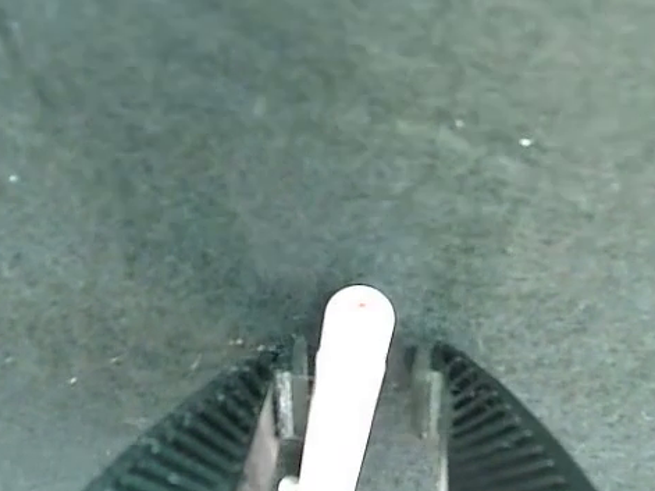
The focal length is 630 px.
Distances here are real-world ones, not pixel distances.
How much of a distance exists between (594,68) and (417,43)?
2.5 centimetres

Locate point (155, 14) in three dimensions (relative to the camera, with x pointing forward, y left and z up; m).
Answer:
(0.092, 0.024, 0.033)

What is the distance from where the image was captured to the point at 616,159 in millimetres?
95

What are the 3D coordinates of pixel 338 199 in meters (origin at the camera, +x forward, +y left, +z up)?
(0.107, -0.002, 0.008)

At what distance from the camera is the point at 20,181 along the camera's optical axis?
0.375 ft

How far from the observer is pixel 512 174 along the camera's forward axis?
9.9 cm

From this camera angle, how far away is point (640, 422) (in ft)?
0.438

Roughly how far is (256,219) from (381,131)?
29 millimetres

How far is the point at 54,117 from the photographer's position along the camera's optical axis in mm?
105

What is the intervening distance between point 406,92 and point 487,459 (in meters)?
0.057

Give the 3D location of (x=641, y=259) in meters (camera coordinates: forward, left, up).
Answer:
(0.106, -0.054, -0.002)

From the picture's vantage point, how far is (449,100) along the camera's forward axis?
9.3 cm

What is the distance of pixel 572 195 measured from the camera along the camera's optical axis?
0.327 ft

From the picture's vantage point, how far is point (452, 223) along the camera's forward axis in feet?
0.351

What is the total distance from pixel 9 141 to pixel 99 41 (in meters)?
0.027

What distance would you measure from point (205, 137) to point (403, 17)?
0.037 meters

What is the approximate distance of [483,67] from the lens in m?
0.089
